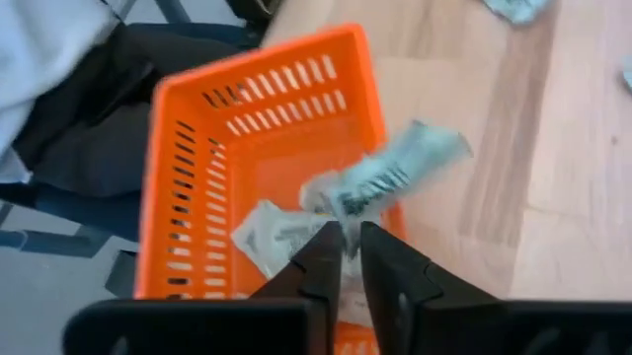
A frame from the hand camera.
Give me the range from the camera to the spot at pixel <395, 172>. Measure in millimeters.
101 mm.
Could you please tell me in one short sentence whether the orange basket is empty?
No, there are whitish packets in it.
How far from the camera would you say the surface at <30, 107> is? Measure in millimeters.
456 mm.
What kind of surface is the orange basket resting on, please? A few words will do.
A light wooden tabletop
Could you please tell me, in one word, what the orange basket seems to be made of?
Plastic
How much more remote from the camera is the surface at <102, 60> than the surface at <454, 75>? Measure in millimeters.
323 mm.
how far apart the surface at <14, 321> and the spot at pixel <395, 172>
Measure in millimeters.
1491 mm.
